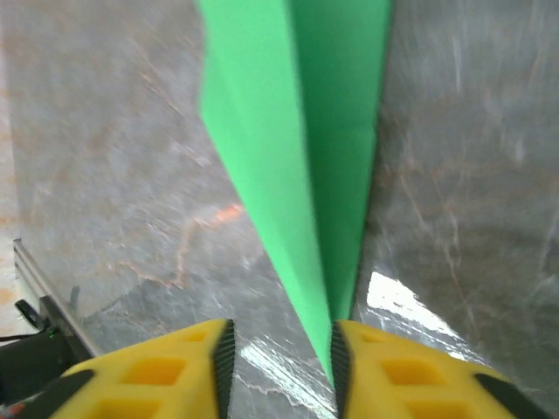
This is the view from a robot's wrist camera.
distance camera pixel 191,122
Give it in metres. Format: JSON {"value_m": 0.175}
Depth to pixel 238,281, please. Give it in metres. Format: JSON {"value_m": 0.163}
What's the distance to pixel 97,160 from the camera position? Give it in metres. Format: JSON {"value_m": 0.274}
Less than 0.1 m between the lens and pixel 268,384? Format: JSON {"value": false}
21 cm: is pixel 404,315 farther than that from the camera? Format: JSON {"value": false}
